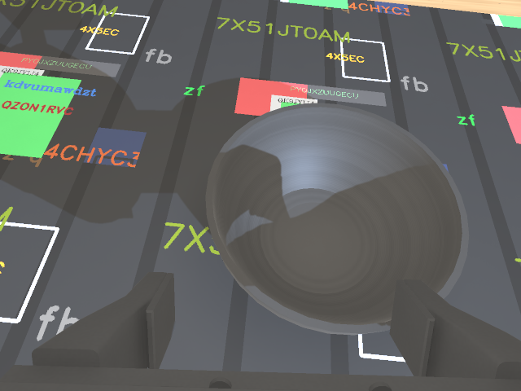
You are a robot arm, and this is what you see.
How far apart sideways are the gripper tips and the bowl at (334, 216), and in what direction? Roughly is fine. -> 3 cm to the right.
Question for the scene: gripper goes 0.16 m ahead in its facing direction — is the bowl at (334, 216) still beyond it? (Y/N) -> N.
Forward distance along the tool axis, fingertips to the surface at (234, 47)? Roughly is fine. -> 20 cm.
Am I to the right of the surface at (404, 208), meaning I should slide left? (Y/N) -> N.
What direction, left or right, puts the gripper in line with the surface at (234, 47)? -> Left.
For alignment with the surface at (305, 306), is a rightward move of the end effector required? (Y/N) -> Y.
